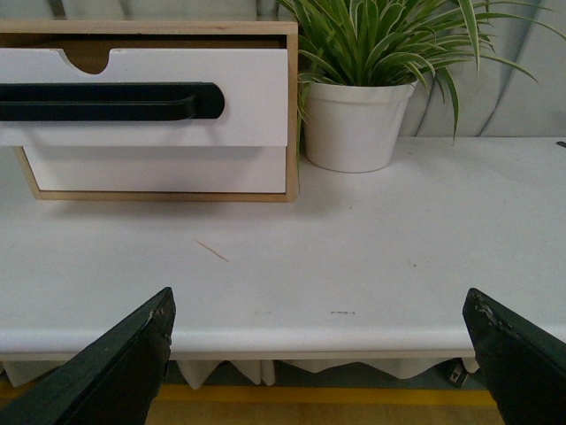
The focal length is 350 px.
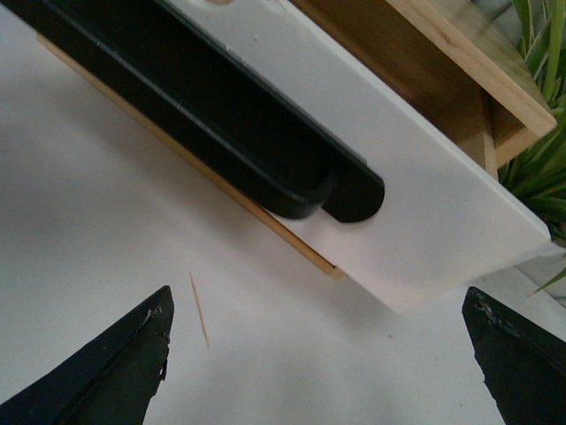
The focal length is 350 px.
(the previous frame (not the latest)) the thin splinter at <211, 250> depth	374 mm
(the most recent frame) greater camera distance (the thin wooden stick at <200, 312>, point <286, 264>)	point <286, 264>
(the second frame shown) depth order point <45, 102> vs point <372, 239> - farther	point <45, 102>
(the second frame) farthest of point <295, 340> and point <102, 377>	point <295, 340>
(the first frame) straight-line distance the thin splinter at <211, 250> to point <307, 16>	344 mm
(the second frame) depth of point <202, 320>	247 mm
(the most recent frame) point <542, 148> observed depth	317 mm
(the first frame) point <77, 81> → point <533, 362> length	346 mm
